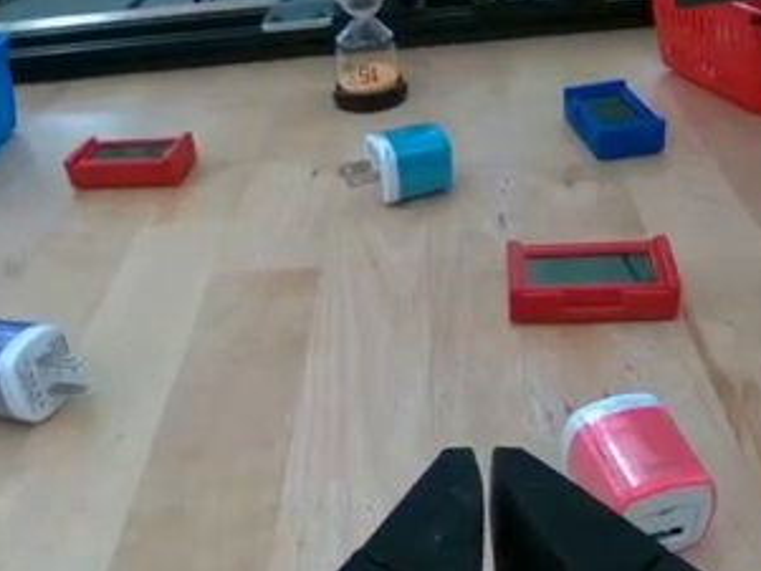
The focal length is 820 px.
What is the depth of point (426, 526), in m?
0.080
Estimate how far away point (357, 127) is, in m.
0.472
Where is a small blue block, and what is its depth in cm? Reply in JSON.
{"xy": [610, 117], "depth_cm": 42.2}
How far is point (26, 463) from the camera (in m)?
0.273
